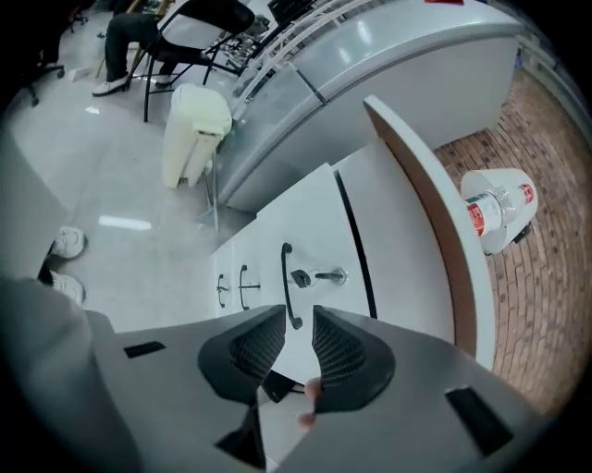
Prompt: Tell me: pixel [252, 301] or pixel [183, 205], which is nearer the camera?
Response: Pixel [252, 301]

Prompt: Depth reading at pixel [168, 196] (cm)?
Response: 51.4cm

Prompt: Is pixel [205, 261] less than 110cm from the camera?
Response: Yes

